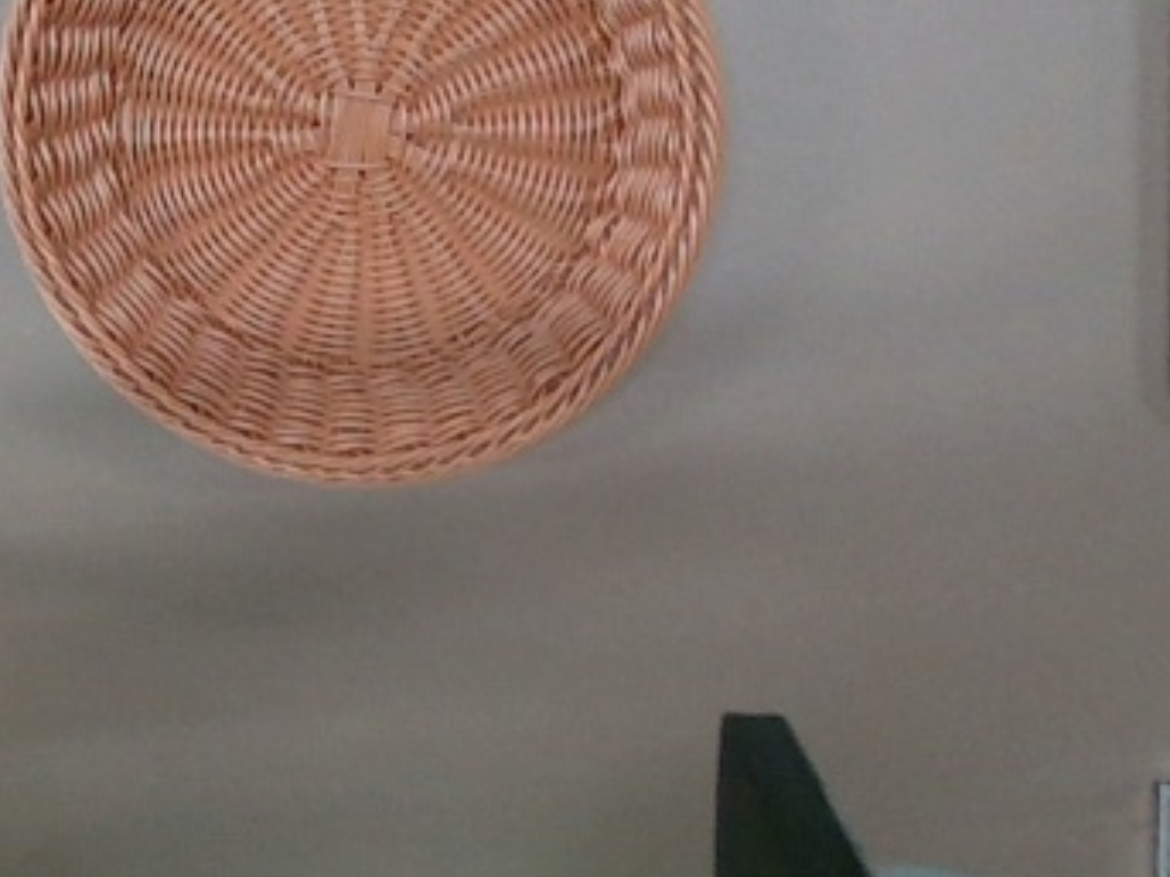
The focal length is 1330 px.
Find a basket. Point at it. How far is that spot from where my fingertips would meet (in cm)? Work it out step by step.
Where the fingertips would meet: at (340, 735), depth ≈ 16.3 cm
Basket: at (356, 80), depth ≈ 57.2 cm
Forward = object depth − fingertip depth = 57.2 − 16.3 = 40.9 cm
Right of the fingertips ≈ -2.4 cm
Down from the fingertips ≈ -15.2 cm
Straight-line distance = √(forward² + right² + down²) = √(40.9² + (-2.4)² + (-15.2)²) = 43.7 cm
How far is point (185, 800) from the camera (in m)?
0.655
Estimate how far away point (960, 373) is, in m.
0.606
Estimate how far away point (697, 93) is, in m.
0.527
